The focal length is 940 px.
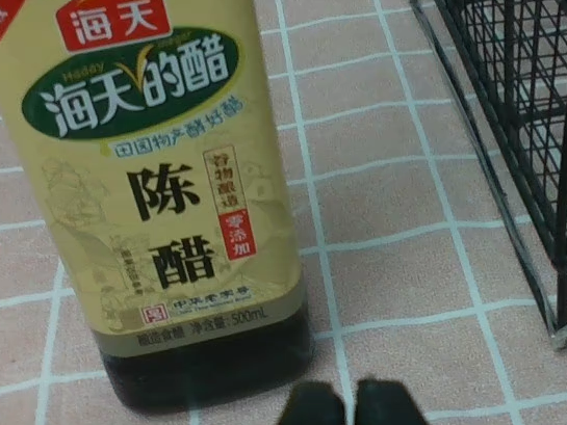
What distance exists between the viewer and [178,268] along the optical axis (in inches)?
9.67

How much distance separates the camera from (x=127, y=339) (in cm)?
26.0

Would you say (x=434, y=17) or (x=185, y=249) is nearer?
(x=185, y=249)

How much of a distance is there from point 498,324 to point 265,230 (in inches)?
3.84

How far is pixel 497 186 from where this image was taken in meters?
0.351

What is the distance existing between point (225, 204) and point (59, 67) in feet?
0.181

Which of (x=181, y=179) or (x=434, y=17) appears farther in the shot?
(x=434, y=17)

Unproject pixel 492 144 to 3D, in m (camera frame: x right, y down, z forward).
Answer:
(0.084, -0.027, 0.373)

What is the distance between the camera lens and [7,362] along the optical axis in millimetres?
314

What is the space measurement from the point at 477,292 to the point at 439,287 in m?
0.013

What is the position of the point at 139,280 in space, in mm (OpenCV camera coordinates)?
(-37, 18, 246)

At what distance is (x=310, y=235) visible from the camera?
0.345m

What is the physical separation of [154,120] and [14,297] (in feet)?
0.492

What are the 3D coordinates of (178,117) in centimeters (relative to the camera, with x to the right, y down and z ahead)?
(-2.4, -2.1, 21.4)

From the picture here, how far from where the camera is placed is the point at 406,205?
35.1 centimetres

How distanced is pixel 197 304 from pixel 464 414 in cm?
8.6

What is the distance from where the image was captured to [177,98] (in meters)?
0.211

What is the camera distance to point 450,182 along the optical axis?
0.358 m

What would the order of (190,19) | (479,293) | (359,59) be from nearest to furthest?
(190,19)
(479,293)
(359,59)

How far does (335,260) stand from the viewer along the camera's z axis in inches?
13.08

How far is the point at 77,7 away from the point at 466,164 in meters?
0.208

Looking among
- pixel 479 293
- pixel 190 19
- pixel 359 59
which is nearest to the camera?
pixel 190 19

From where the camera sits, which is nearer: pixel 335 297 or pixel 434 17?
pixel 335 297
